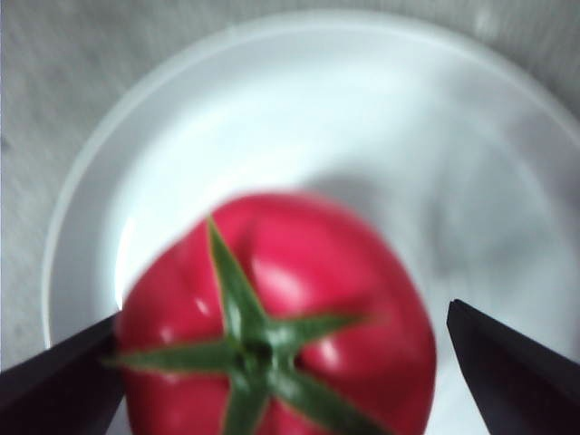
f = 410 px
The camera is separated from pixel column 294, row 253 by 3 in.
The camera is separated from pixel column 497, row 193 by 5 in.
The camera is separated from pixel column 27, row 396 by 3 in.
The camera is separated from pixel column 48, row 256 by 5 in.
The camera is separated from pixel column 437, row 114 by 5 in.
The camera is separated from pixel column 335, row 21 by 5 in.
